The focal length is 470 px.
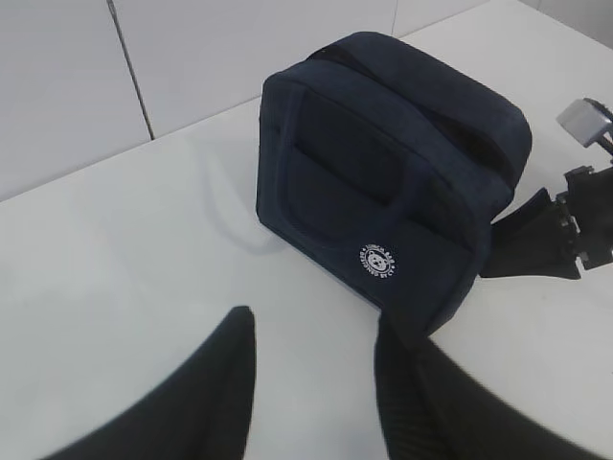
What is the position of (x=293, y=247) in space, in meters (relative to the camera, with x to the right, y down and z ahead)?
(-0.014, 0.035, 0.501)

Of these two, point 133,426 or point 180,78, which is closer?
point 133,426

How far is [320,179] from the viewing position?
1.291 ft

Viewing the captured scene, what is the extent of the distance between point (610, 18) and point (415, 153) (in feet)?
3.697

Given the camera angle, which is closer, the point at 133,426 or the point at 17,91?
the point at 133,426

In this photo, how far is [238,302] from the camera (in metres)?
0.459

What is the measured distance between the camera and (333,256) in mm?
449

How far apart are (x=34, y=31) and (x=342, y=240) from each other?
34.4 cm

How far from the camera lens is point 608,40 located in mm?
1209

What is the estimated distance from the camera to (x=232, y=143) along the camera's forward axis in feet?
1.971

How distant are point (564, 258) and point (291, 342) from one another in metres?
0.237

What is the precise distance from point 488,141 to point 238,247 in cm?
27.2

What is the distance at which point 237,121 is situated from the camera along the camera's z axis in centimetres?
62.9

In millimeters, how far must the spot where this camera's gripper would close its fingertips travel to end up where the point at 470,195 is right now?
233

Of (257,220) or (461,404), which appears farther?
(257,220)

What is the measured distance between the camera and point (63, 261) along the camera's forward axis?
48.5 centimetres

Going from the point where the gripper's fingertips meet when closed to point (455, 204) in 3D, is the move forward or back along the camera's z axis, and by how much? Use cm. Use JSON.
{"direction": "forward", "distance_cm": 20.4}

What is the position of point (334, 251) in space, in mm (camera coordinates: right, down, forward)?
(26, 35, 441)

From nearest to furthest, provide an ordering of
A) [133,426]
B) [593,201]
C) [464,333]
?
[133,426], [593,201], [464,333]

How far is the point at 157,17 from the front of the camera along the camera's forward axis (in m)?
0.503

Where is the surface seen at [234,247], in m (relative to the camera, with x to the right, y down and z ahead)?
(-0.077, 0.035, 0.500)

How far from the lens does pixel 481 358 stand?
429mm

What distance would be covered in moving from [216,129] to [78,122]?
0.163 metres

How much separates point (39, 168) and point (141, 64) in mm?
164

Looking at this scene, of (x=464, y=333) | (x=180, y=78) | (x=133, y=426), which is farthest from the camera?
(x=180, y=78)

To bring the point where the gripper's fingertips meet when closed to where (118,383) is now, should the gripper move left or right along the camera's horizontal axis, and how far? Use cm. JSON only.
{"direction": "left", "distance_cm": 16.5}

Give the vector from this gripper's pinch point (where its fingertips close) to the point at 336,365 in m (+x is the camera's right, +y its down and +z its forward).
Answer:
(0.024, 0.099, 0.302)
